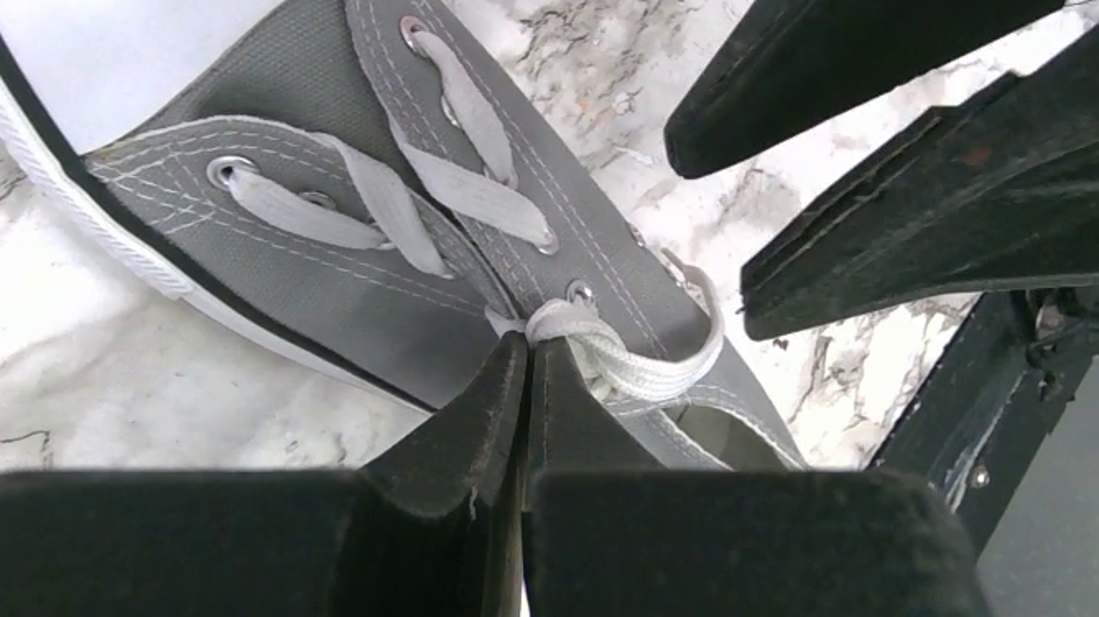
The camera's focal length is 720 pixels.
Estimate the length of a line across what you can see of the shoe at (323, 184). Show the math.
Actual span ≈ 8.3 cm
Edges: (192, 303), (479, 44)
Span in the image = √((479 - 192)² + (303 - 44)²) = 387 px
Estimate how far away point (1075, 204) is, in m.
0.094
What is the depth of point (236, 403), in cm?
17.6
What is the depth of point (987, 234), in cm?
9.5
